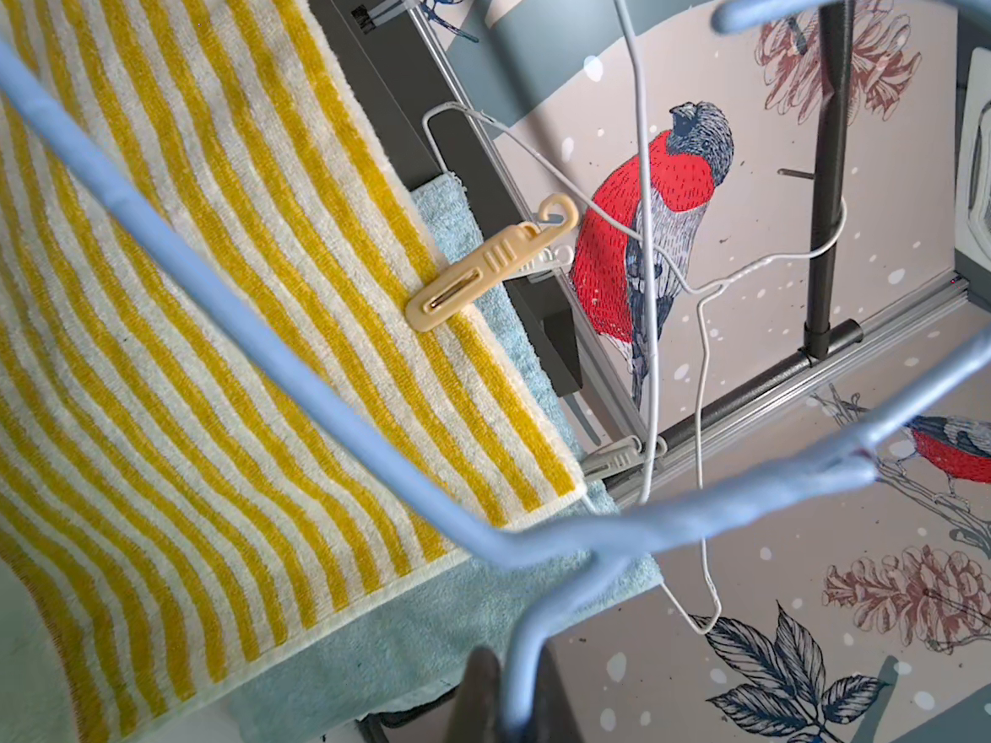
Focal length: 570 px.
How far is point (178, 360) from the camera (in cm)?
22.8
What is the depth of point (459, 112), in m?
0.47
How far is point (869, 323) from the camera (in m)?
0.88
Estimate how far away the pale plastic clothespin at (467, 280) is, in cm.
21.5
